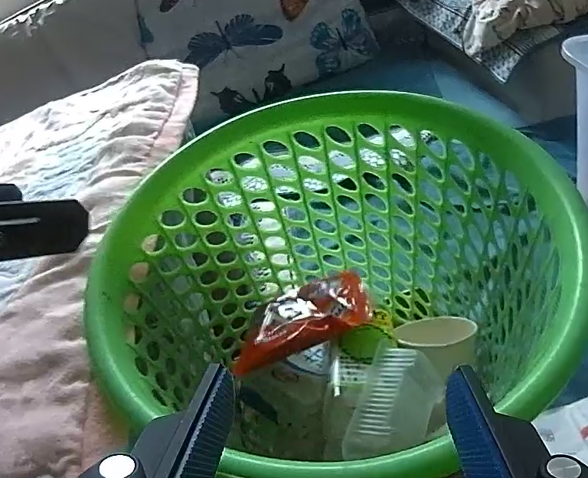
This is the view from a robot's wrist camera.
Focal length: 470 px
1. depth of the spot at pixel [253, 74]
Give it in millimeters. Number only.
1135
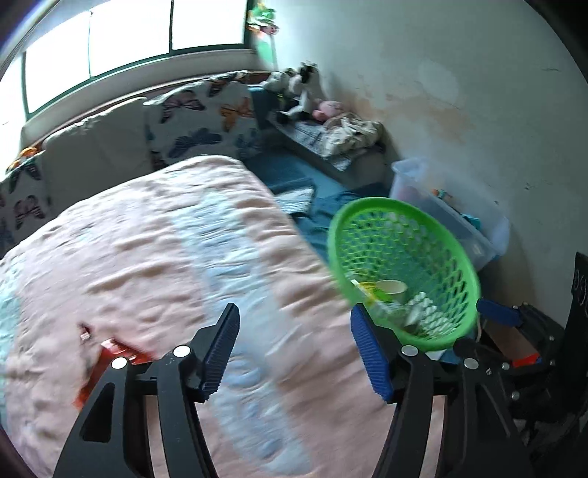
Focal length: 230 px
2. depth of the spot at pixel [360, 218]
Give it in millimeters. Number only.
366
